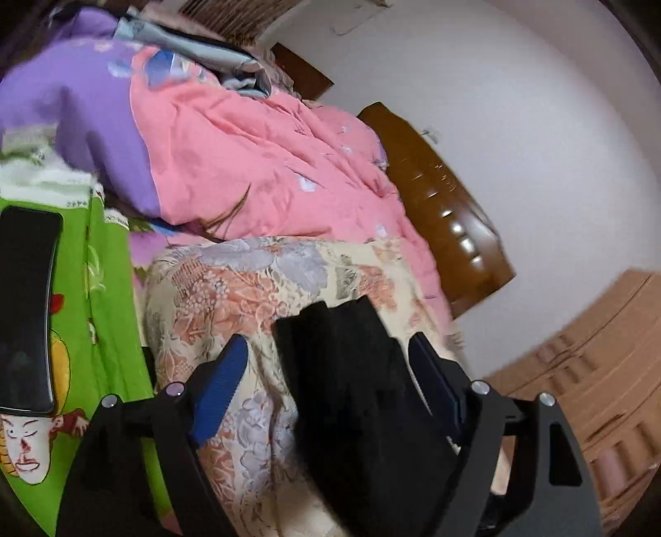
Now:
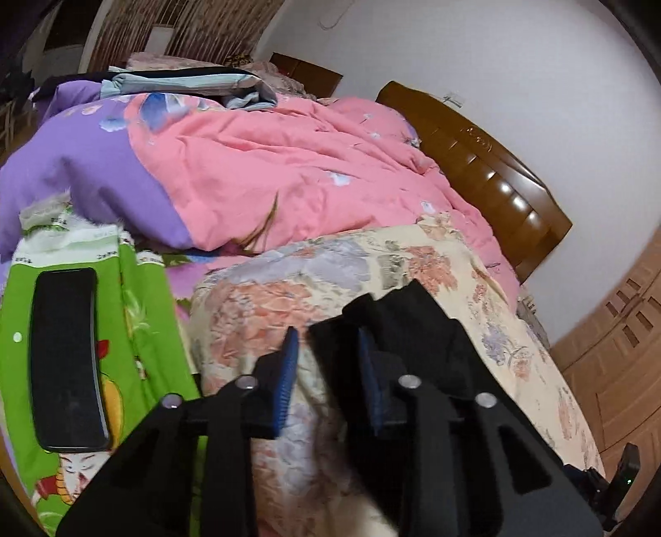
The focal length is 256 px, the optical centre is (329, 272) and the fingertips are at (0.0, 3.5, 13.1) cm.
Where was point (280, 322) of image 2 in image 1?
[251, 310]
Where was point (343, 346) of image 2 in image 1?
[298, 345]
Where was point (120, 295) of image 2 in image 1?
[83, 250]
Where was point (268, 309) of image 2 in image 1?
[240, 296]
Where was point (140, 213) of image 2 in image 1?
[118, 169]
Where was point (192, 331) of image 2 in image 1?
[150, 303]
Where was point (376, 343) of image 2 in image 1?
[329, 346]
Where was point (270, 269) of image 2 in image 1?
[241, 258]
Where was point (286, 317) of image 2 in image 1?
[256, 307]
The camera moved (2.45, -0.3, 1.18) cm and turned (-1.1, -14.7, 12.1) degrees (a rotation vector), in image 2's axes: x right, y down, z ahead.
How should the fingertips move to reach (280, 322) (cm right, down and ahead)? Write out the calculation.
Same point in image 1: (251, 310)
Lens distortion: small
With the camera's turn undone = (251, 310) rotated by (1.1, 14.7, -12.1) degrees = (327, 312)
Shift in x = 327 - 280 = 47 px
Pixels from centre = 327 - 329 = -2 px
Depth = (focal length × move right - pixels from centre × move ahead) / shift = (256 × 2.45 - (-2) × 1.18) / 47 = (627.2 - (-2.36)) / 47 = 629.56 / 47 = 13.4 cm
Right of the camera = (x - centre x) × depth / focal length = (280 - 329) × 13.4 / 256 = -2.6 cm
Down from the camera = (y - centre y) × depth / focal length = (322 - 272) × 13.4 / 256 = 2.6 cm
Offset = (right, down, depth) - fingertips = (-2.6, 2.6, 13.4) - (0.0, 3.5, 13.1) = (-2.6, -0.9, 0.3) cm
Between the fingers? maybe
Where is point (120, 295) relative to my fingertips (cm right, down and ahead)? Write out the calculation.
Same point in image 1: (83, 250)
Lens distortion: too large to triangulate
Depth by eye ≈ 17.6 cm
Right of the camera ≈ -19.3 cm
Down from the camera ≈ 2.1 cm
Offset = (right, down, depth) - fingertips = (-19.3, 2.1, 17.6) - (0.0, 3.5, 13.1) = (-19.3, -1.4, 4.5) cm
Between the fingers? no
